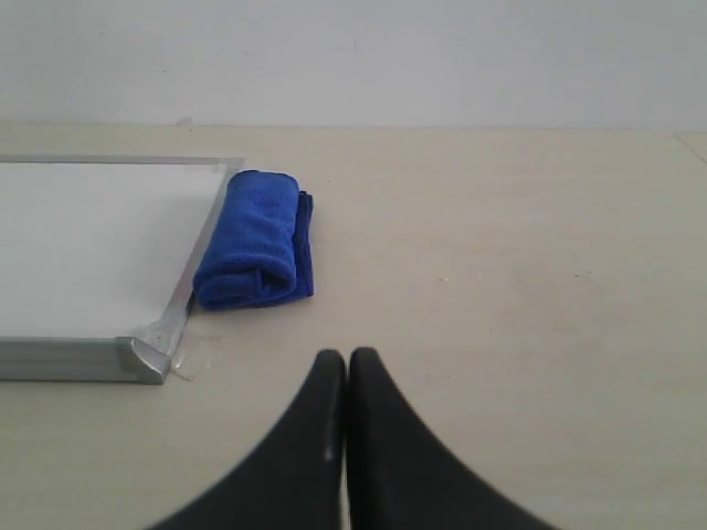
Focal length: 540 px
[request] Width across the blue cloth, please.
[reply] 8.0 centimetres
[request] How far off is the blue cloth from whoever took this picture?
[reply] 40.6 centimetres
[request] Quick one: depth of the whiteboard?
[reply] 45.7 centimetres
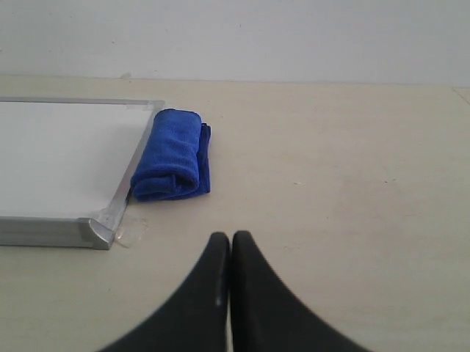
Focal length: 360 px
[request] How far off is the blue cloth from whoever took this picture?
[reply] 40.5 centimetres
